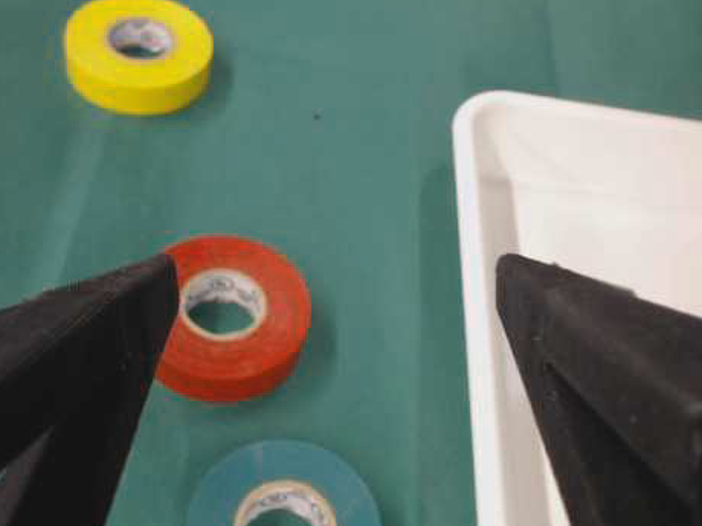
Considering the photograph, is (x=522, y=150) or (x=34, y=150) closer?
(x=34, y=150)

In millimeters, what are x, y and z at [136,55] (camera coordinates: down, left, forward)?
(-104, 107, 494)

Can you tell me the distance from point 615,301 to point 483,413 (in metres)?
0.255

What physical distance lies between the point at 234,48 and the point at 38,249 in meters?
0.161

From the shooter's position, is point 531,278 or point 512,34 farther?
point 512,34

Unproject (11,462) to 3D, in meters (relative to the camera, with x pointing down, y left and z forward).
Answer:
(0.020, 0.033, 0.098)

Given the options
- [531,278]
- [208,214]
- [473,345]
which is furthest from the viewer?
[208,214]

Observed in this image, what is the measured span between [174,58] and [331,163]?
0.092 m

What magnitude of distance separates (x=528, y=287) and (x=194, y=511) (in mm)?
237

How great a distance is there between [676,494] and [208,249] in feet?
1.098

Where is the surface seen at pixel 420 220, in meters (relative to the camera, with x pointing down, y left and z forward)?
(-0.020, -0.033, 0.467)

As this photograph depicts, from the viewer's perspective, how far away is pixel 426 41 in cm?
54.8

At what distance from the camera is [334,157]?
481 millimetres

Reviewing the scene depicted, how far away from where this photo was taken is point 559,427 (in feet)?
0.426

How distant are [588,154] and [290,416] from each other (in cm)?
20.5

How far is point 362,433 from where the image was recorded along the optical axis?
393 mm

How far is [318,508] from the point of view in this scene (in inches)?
14.08

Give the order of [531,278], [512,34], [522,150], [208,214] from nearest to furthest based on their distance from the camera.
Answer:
1. [531,278]
2. [208,214]
3. [522,150]
4. [512,34]

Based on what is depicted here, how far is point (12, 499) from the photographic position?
12.1cm

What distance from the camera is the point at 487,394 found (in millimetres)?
375

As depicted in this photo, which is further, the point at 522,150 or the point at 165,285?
the point at 522,150

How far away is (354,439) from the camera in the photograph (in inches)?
15.40

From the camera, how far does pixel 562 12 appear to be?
588mm
